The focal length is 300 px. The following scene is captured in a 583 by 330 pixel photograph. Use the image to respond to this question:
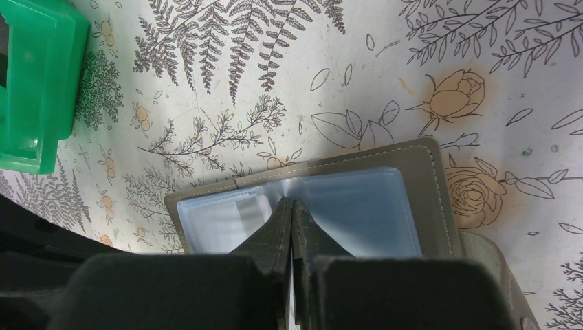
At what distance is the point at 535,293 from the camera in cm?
11.3

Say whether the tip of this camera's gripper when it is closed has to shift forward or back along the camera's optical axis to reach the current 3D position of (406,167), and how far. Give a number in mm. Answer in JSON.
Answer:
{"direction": "back", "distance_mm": 25}

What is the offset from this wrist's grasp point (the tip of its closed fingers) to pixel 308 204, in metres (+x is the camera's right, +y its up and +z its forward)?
(0.008, 0.000, -0.001)

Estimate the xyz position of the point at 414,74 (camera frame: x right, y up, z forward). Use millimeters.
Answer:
(47, 37, 115)

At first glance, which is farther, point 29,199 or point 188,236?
point 29,199

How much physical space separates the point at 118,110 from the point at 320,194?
159 millimetres

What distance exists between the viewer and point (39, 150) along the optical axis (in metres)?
0.205

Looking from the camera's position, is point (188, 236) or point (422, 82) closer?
point (422, 82)

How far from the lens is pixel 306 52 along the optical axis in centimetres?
13.3

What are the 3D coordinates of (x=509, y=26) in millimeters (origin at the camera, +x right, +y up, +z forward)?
(72, 47, 98)

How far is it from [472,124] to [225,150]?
12.1cm

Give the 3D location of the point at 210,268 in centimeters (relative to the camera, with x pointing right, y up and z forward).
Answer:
(-0.9, -1.1, 3.3)

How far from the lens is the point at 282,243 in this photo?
0.289ft

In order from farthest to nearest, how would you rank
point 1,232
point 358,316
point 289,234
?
point 1,232 > point 289,234 > point 358,316

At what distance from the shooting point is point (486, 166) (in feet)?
0.364

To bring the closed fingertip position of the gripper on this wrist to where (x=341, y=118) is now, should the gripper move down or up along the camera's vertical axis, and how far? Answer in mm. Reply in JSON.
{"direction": "up", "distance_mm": 41}

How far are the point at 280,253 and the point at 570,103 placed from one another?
0.105 metres

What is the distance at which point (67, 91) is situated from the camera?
207 mm

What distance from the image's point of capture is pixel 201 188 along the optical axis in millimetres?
186

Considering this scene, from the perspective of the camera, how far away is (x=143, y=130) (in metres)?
0.200

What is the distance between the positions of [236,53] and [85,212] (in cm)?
21.7

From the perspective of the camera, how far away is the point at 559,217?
4.09 inches

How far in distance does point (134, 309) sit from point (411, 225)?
119 mm

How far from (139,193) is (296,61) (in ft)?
0.513

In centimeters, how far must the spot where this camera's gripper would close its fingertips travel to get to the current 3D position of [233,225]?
4.4

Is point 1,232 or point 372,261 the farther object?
point 1,232

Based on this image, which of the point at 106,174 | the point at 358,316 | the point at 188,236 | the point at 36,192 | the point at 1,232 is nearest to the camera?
the point at 358,316
